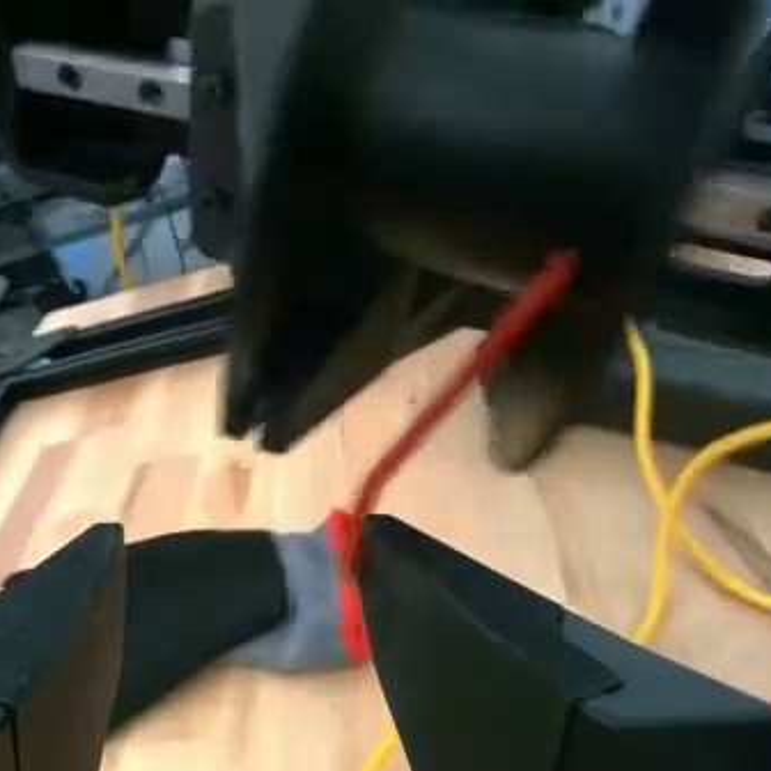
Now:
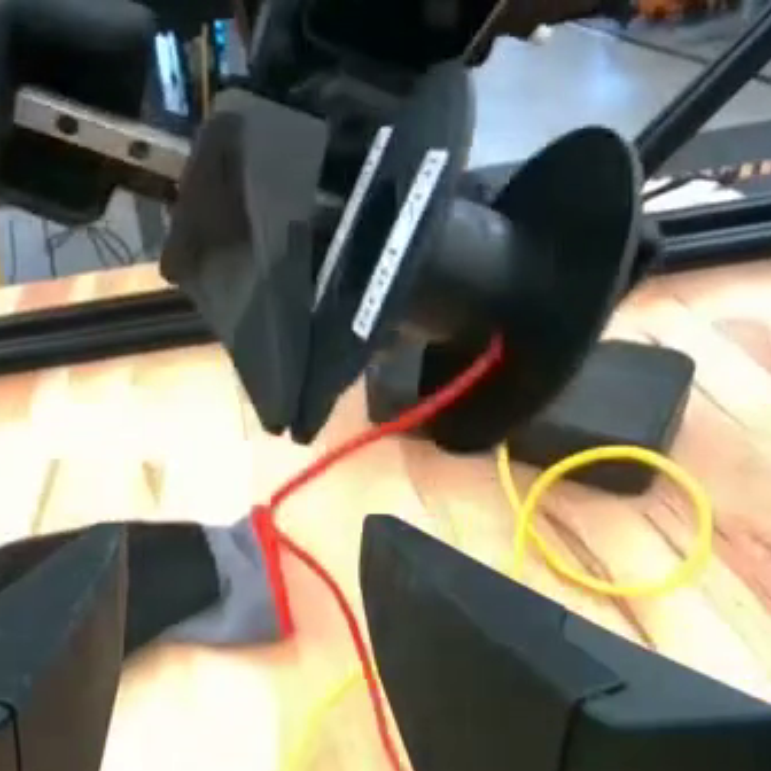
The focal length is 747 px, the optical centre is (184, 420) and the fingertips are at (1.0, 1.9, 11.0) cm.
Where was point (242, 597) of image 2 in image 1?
[310, 616]
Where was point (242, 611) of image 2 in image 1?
[309, 632]
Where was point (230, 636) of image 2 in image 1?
[297, 660]
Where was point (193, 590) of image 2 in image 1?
[259, 607]
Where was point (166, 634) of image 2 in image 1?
[230, 656]
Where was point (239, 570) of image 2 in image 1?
[309, 584]
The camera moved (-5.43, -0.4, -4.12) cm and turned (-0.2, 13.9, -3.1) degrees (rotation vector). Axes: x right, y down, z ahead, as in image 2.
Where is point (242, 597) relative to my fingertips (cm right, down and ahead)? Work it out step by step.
Match in image 1: (310, 616)
Lens distortion: small
With the camera's turn undone = (310, 616) rotated by (0.2, -13.9, 3.1) degrees = (117, 613)
Parallax in x = 117 - 242 = -125 px
Pixels from centre = 117 - 184 = -67 px
Depth = (focal length × move right - pixels from centre × move ahead) / parallax = (747 × (-5.43) - (-67) × (-4.12)) / (-125) = (-4056.21 - 276.04) / (-125) = -4332.25 / (-125) = 34.7 cm
Right of the camera = (x - centre x) × depth / focal length = (242 - 184) × 34.7 / 747 = 2.7 cm
Down from the camera = (y - centre y) × depth / focal length = (597 - 420) × 34.7 / 747 = 8.2 cm
Offset = (right, down, depth) - fingertips = (2.7, 8.2, 34.7) - (1.0, 1.9, 11.0) = (1.7, 6.3, 23.7) cm
Would the fingertips close on that exact spot? no
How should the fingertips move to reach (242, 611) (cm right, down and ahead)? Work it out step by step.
Match in image 1: (309, 632)
Lens distortion: small
With the camera's turn undone = (309, 632) rotated by (0.2, -13.9, 3.1) degrees = (115, 629)
Parallax in x = 115 - 242 = -127 px
Pixels from centre = 115 - 184 = -69 px
Depth = (focal length × move right - pixels from centre × move ahead) / parallax = (747 × (-5.43) - (-69) × (-4.12)) / (-127) = (-4056.21 - 284.28) / (-127) = -4340.49 / (-127) = 34.2 cm
Right of the camera = (x - centre x) × depth / focal length = (242 - 184) × 34.2 / 747 = 2.7 cm
Down from the camera = (y - centre y) × depth / focal length = (611 - 420) × 34.2 / 747 = 8.7 cm
Offset = (right, down, depth) - fingertips = (2.7, 8.7, 34.2) - (1.0, 1.9, 11.0) = (1.7, 6.8, 23.2) cm
Would the fingertips close on that exact spot? no
